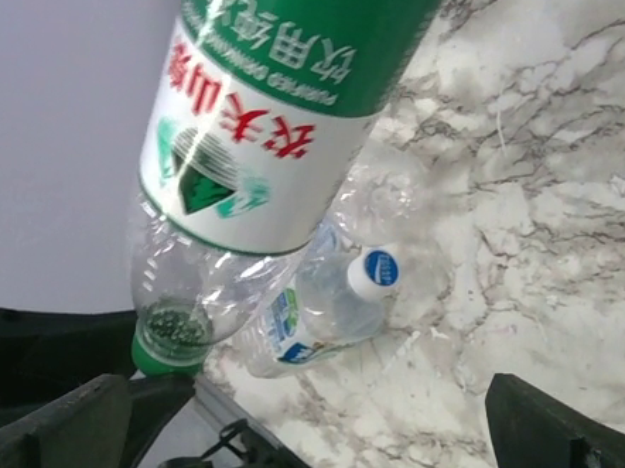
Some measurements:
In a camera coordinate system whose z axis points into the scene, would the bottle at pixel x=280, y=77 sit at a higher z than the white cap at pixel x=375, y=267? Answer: no
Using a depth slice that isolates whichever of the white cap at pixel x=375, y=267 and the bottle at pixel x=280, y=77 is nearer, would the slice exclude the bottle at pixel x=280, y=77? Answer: no
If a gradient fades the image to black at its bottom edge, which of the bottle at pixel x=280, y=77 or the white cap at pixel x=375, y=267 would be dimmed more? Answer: the white cap
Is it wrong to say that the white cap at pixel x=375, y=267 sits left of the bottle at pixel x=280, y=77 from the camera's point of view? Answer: yes
